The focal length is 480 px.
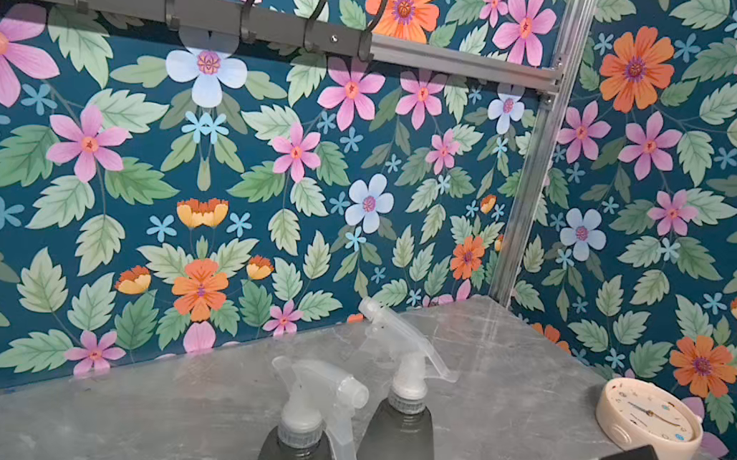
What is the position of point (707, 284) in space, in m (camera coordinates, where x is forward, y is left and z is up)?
(0.666, -0.494, -0.075)

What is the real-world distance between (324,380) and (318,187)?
0.41 meters

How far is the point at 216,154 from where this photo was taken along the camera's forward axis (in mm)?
601

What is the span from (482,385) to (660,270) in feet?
1.08

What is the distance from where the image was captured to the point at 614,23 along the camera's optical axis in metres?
0.76

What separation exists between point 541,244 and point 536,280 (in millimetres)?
67

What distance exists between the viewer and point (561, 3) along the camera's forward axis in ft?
2.57

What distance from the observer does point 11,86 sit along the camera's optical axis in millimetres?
476

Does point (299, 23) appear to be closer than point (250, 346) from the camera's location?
Yes

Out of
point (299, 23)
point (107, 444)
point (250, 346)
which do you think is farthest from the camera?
point (250, 346)

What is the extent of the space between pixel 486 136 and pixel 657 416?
0.47m

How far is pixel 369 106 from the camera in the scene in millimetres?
685

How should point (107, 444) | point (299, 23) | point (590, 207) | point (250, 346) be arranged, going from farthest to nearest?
point (590, 207)
point (250, 346)
point (299, 23)
point (107, 444)

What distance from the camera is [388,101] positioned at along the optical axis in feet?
2.29

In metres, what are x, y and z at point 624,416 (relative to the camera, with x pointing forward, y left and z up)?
(0.606, -0.339, -0.232)

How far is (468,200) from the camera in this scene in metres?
0.85

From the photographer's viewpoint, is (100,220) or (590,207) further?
(590,207)

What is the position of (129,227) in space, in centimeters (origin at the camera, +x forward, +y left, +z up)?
(57.2, 27.4, 0.1)

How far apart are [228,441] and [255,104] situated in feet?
1.20

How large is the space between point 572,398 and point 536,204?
13.79 inches

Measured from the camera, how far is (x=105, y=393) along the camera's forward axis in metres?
0.55

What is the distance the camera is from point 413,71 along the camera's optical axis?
702mm
